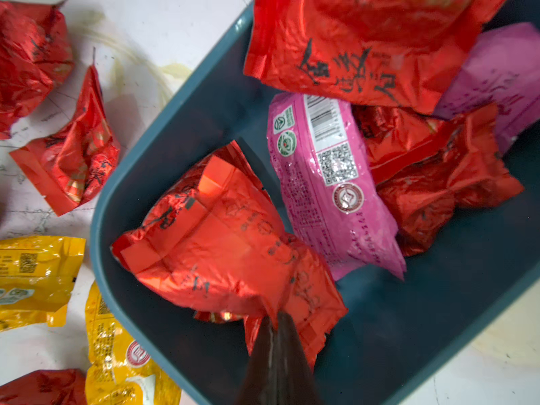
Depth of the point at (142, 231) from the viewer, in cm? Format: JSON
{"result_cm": 10.9}

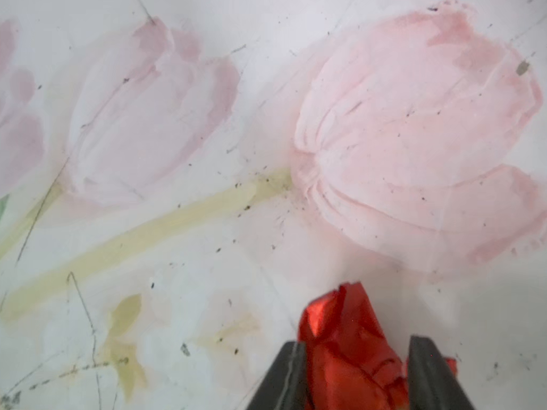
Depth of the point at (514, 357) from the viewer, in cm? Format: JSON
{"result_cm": 11.8}

